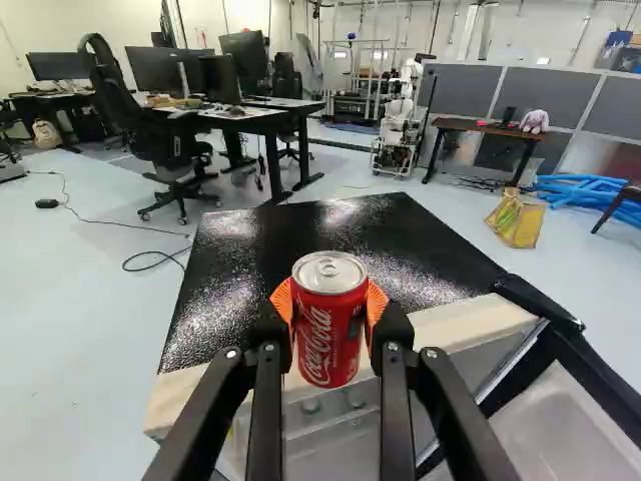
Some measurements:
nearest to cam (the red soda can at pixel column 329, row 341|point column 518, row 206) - the red soda can at pixel column 329, row 341
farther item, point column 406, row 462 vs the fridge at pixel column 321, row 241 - the fridge at pixel column 321, row 241
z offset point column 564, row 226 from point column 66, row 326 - 954 mm
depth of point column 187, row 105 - 1957 mm
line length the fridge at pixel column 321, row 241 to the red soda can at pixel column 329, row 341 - 261 mm
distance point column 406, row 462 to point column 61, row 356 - 1617 mm
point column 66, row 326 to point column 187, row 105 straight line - 1768 mm
